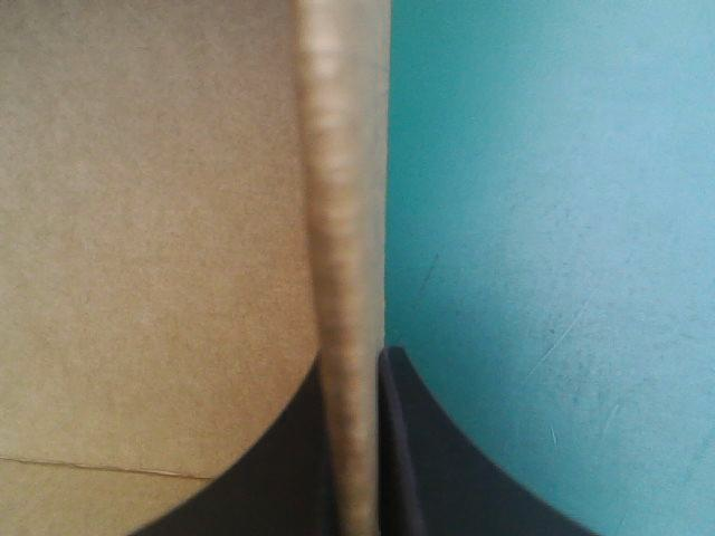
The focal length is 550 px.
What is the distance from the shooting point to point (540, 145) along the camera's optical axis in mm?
359

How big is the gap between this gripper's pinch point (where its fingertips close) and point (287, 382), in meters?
0.056

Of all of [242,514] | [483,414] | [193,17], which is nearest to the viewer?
[242,514]

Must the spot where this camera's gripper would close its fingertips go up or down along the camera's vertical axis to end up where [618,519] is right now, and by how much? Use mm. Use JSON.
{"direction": "down", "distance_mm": 107}

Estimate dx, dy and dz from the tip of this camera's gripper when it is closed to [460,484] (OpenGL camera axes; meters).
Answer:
(0.012, 0.001, 0.052)

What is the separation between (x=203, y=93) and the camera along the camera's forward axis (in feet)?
0.513

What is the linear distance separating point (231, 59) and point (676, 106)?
29.5 centimetres

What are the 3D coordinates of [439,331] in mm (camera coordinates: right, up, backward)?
(51, -55, -340)

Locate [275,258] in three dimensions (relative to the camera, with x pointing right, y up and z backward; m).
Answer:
(-0.024, -0.005, -0.164)

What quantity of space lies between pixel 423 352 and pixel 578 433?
0.094 metres

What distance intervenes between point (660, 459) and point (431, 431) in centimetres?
25.6

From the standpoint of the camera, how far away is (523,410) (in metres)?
0.309

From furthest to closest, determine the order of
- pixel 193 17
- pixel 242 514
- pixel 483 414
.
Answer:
pixel 483 414, pixel 193 17, pixel 242 514

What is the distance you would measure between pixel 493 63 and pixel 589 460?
0.263 m

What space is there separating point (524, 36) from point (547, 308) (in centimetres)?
19.6

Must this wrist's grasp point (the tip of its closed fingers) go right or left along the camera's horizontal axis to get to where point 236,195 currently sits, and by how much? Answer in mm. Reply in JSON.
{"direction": "left", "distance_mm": 36}

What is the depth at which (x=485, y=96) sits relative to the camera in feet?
1.266

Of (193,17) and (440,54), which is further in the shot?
(440,54)

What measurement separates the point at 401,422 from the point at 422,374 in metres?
0.254

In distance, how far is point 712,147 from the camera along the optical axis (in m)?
0.324

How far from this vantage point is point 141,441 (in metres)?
0.185

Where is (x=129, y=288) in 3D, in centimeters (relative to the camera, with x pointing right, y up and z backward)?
(-7.0, -1.4, -17.2)

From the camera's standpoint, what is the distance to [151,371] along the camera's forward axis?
0.583 feet

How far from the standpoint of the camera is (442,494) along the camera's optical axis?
68mm

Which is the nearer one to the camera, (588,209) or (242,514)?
(242,514)

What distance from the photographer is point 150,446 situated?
7.27 inches

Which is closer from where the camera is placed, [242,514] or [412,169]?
[242,514]
